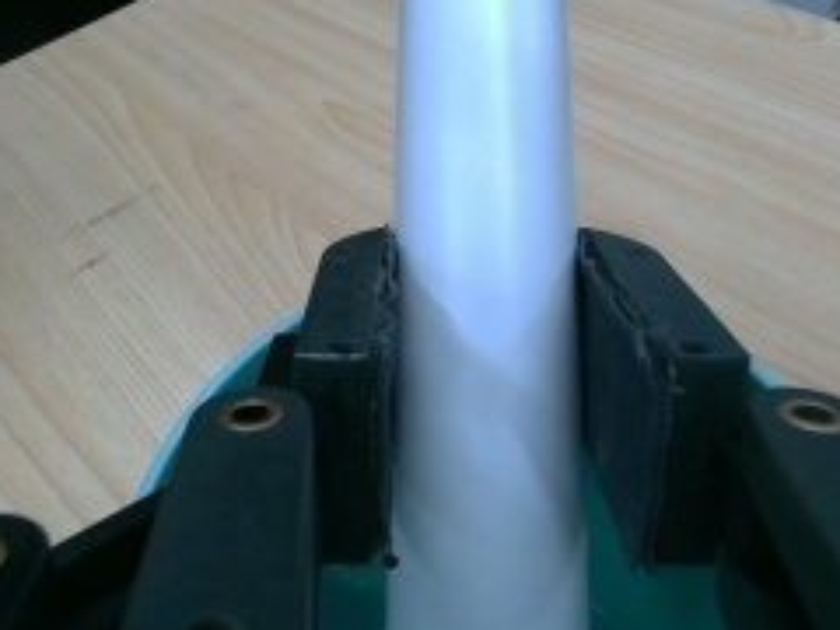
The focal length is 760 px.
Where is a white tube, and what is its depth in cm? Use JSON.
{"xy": [488, 530], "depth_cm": 9.0}
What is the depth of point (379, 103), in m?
0.320
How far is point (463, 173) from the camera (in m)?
0.097
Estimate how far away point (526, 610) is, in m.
0.089
